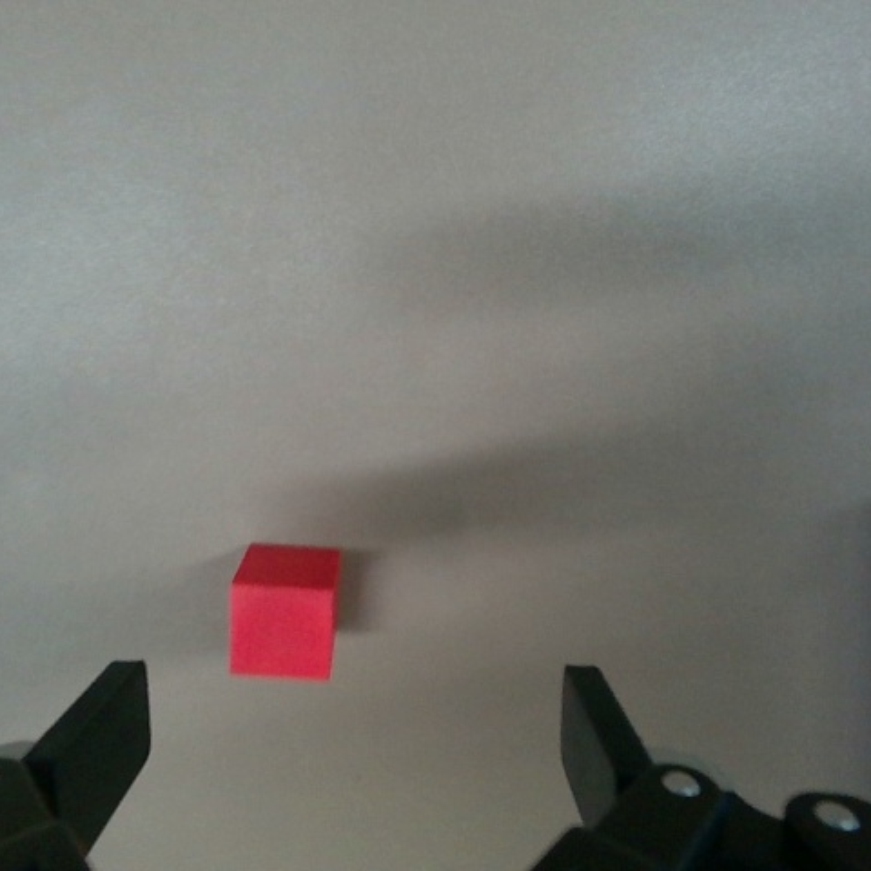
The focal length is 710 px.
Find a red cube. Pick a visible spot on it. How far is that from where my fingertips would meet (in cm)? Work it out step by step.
Where the fingertips would meet: pixel (357, 709), depth ≈ 16.4 cm
Red cube: pixel (283, 585), depth ≈ 23.0 cm
Ahead = object depth − fingertip depth = 23.0 − 16.4 = 6.6 cm
Right of the fingertips ≈ -2.8 cm
Down from the fingertips ≈ -1.6 cm
Straight-line distance = √(ahead² + right² + down²) = √(6.6² + (-2.8)² + (-1.6)²) = 7.3 cm
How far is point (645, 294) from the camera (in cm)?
23.4
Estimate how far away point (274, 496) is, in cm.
25.2
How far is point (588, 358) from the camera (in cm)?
23.9
